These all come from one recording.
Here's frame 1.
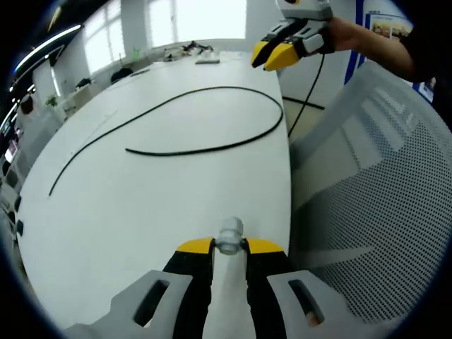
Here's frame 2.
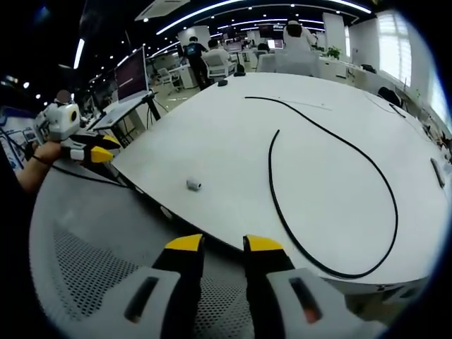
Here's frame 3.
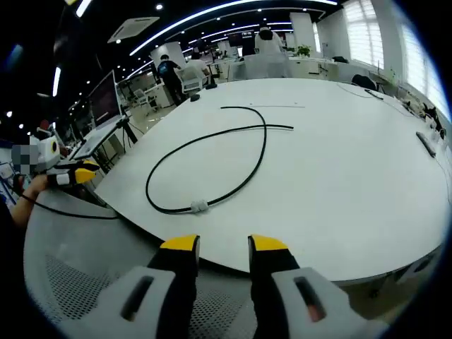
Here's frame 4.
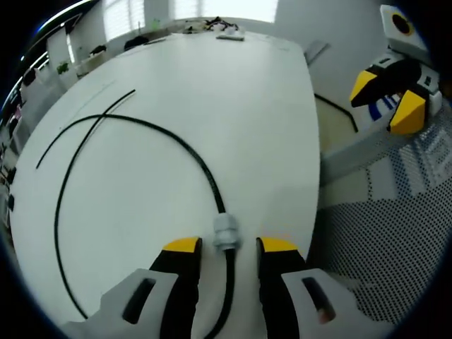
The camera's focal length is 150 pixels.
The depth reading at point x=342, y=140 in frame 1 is 6.8 in.
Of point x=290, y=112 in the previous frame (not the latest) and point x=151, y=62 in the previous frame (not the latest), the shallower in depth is point x=290, y=112 in the previous frame (not the latest).
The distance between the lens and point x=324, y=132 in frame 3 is 14.2 in.
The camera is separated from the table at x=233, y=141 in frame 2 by 16.1 in.
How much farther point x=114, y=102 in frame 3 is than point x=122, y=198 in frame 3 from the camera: 5.0 in.
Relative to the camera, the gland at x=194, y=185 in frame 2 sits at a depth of 12.4 in.
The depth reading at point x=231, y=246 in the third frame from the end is 8.9 in.
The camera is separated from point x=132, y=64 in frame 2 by 19.4 in.
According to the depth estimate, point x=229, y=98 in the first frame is 16.1 in from the camera.
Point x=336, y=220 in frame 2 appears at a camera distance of 8.0 in.
